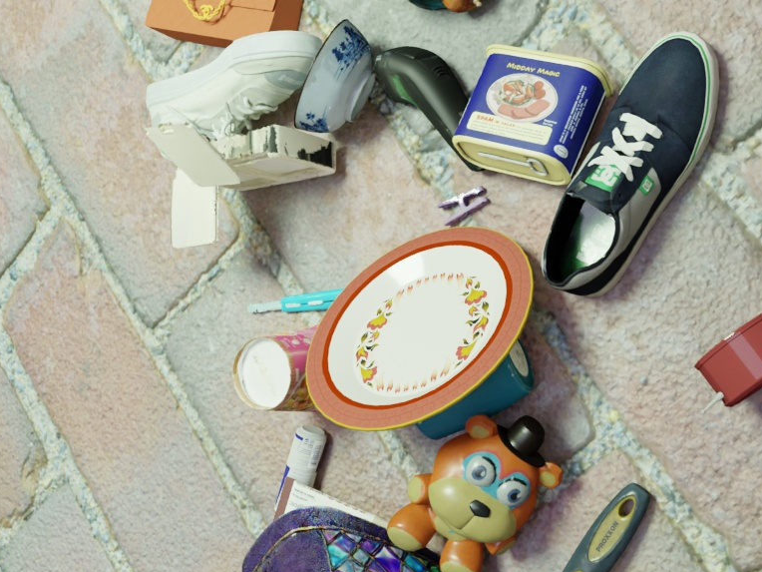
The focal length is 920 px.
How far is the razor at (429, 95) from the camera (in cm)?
85.9
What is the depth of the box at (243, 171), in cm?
87.9
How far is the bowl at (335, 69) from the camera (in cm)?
87.6
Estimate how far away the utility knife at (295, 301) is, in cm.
95.4
